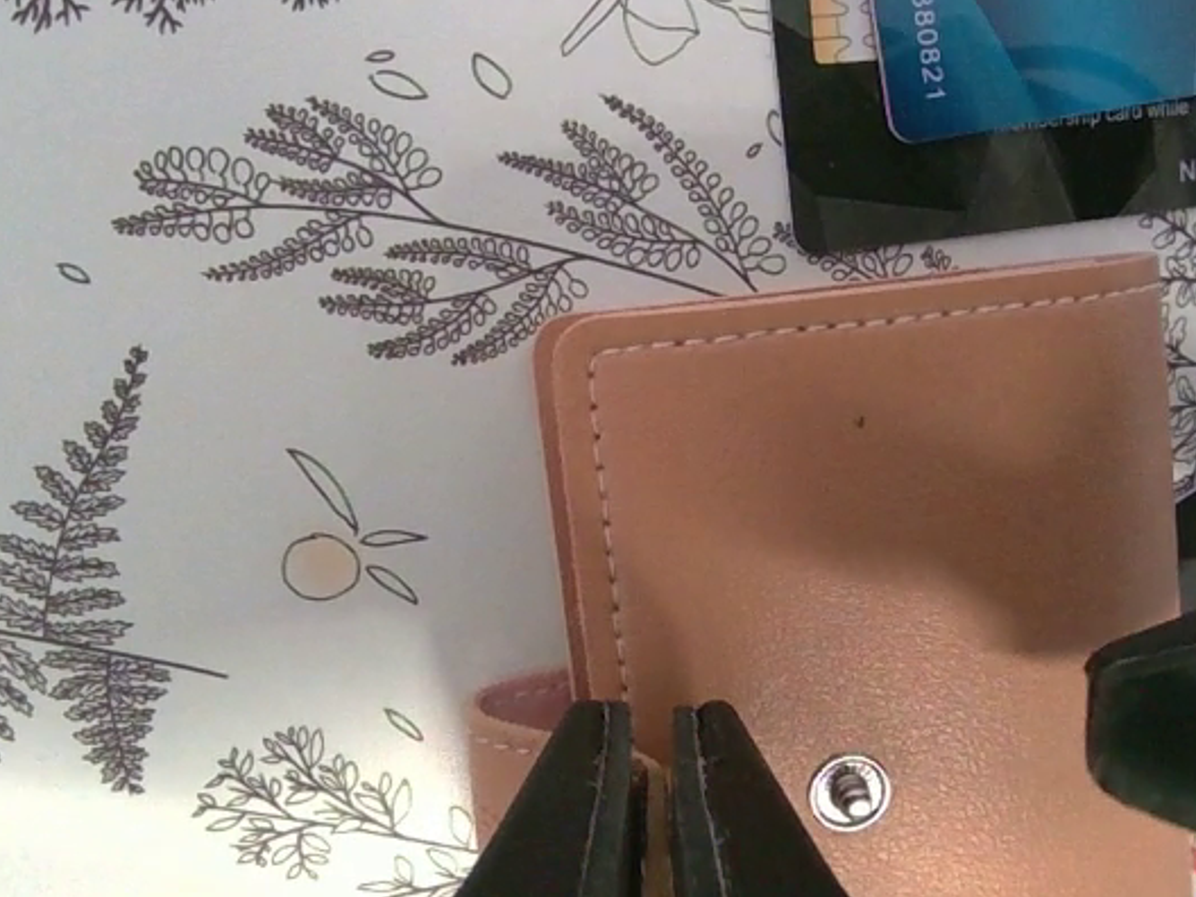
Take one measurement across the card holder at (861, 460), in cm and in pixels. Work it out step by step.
Actual span ~ 6.8 cm
Edges: (567, 623), (1176, 597)
Span in the image = sqrt((1176 - 567)**2 + (623 - 597)**2) = 610 px
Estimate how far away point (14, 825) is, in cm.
10.7
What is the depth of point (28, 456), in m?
0.103
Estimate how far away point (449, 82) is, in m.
0.108
